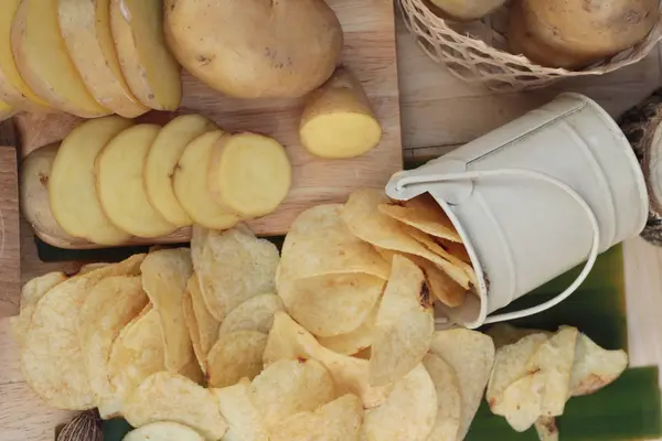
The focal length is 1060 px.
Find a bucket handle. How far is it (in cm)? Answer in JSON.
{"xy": [538, 178], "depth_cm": 42.7}
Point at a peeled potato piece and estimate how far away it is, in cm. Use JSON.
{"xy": [82, 183], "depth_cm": 48.8}
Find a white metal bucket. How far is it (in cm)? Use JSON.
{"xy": [534, 202], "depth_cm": 44.1}
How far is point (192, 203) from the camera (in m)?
0.476
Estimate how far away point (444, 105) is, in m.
0.518
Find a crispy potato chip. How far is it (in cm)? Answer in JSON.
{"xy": [63, 341], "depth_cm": 50.7}
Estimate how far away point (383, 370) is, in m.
0.467
